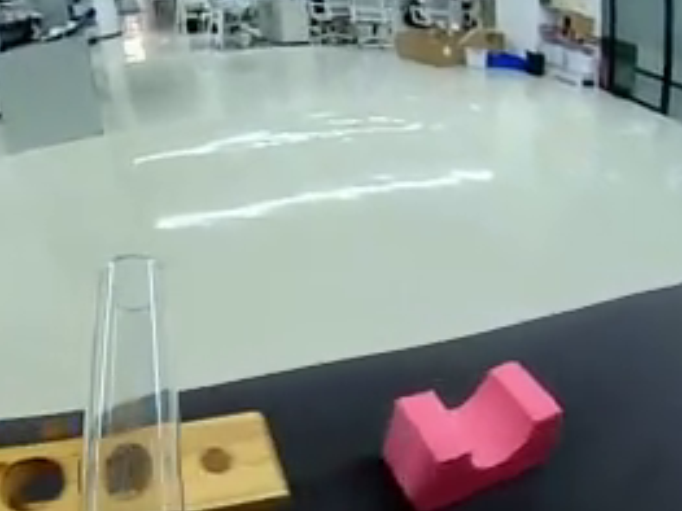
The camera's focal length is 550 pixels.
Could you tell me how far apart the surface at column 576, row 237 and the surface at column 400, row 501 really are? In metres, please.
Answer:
2.47 m
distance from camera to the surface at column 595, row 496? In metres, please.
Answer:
0.25 m
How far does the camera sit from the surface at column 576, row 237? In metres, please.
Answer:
2.44 m
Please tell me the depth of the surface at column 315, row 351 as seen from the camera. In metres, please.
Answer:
1.59 m
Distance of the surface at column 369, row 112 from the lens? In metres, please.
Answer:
3.91 m
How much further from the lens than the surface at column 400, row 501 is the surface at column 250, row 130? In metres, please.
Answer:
3.25 m
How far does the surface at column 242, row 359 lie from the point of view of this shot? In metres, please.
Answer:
1.53 m
